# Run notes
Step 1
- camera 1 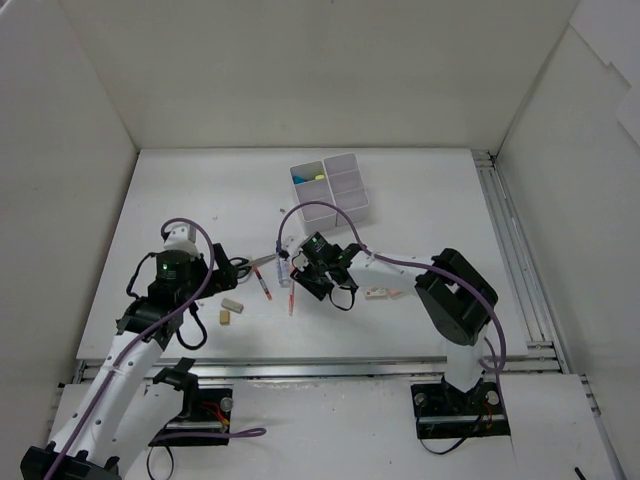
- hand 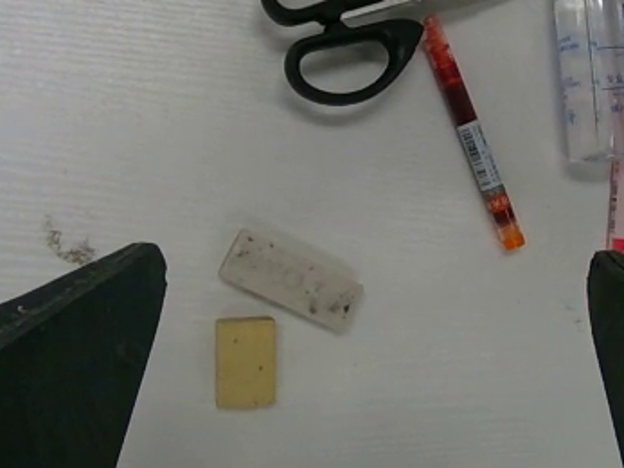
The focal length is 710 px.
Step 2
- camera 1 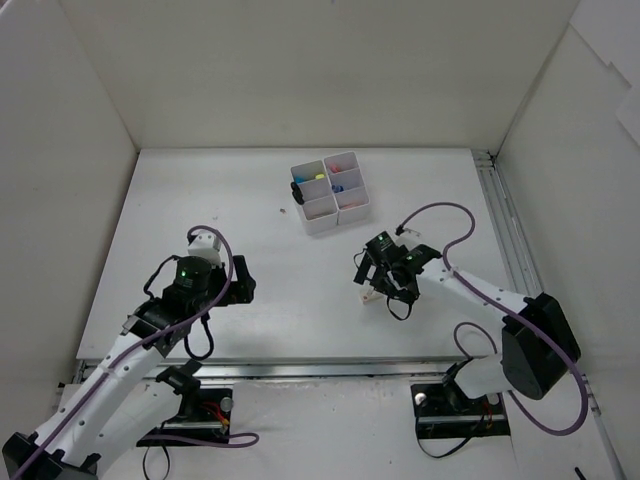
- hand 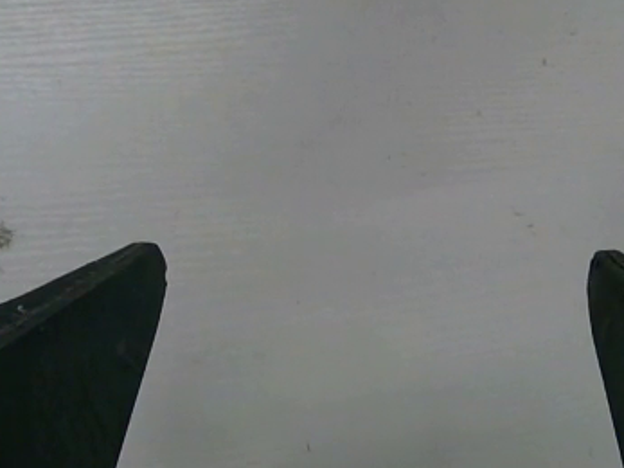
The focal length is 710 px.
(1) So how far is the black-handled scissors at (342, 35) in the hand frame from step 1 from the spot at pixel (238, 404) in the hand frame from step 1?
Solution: ~14.7 cm
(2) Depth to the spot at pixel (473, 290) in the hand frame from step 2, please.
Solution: Estimated at 29.8 cm.
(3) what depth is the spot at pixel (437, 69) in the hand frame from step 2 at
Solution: I'd estimate 29.3 cm.
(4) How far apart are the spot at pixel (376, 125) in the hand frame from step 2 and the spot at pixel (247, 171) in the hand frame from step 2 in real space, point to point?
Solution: Straight line: 5.7 cm.
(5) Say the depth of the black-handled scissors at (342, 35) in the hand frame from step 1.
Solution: I'd say 27.0 cm.
